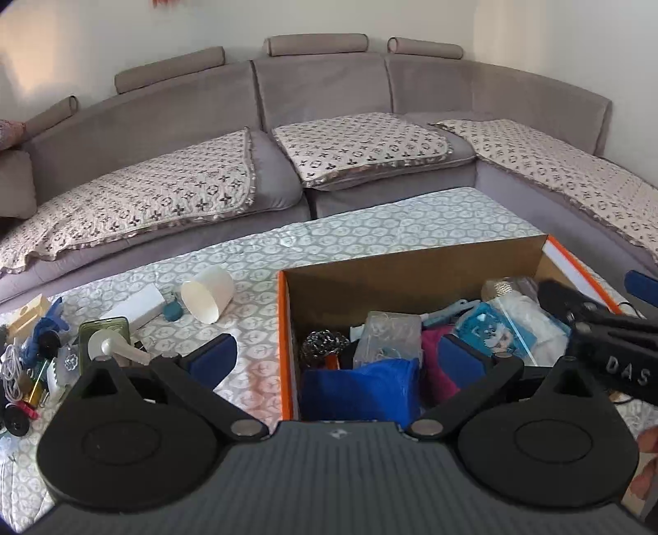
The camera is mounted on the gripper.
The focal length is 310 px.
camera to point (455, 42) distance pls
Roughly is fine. 143 centimetres
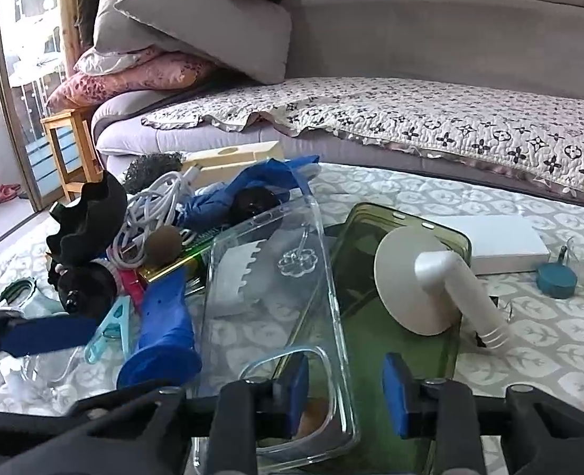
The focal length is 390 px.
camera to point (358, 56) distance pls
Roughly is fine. 126 centimetres
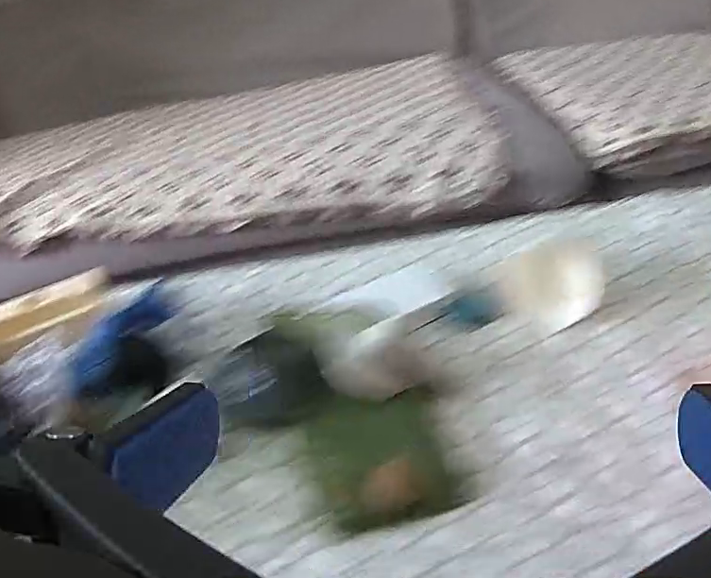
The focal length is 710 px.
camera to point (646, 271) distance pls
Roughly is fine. 44 centimetres
